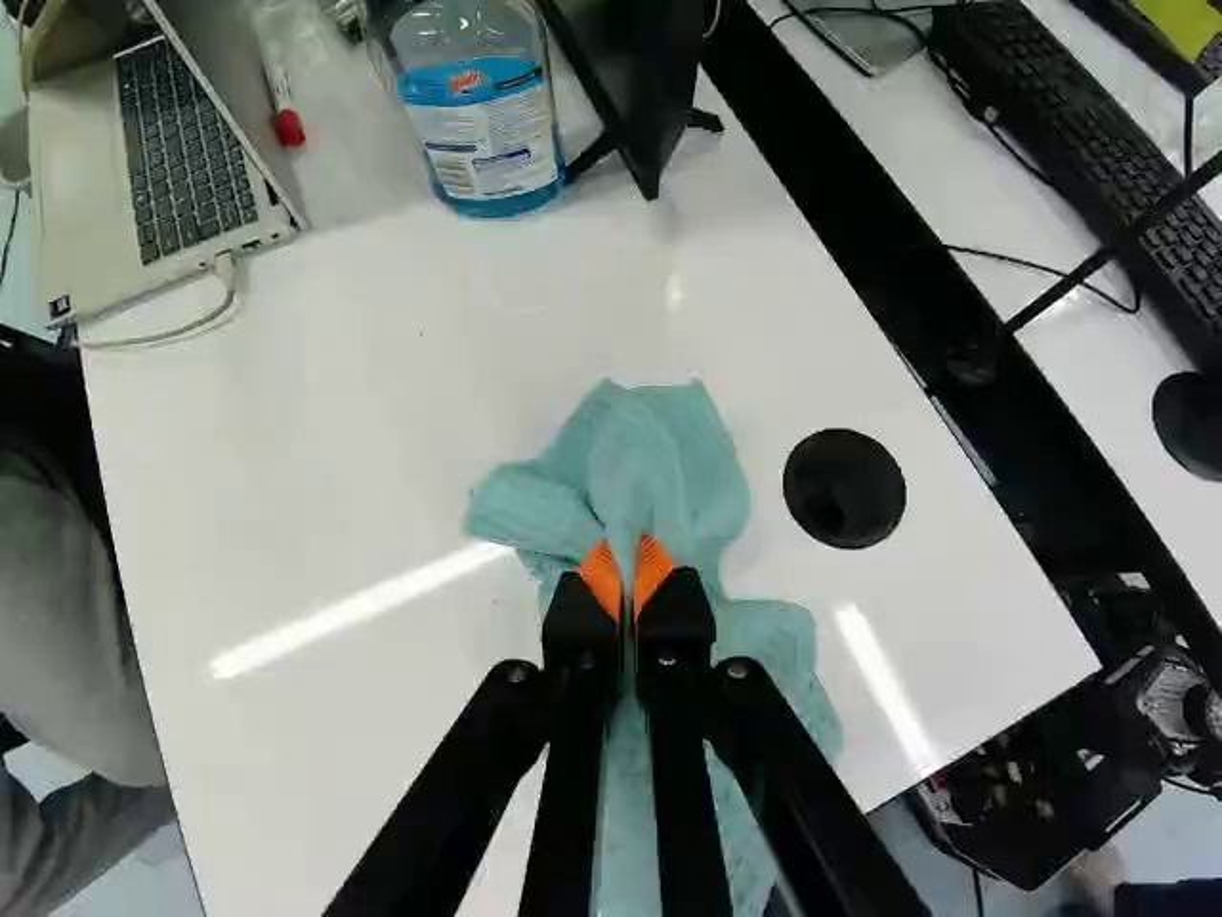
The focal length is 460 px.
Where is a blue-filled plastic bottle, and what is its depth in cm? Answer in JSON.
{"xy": [468, 75], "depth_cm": 28.2}
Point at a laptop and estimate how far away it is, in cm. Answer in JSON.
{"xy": [159, 163], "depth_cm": 38.3}
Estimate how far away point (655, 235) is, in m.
0.386
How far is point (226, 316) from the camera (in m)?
0.364
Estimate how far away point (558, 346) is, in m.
0.361
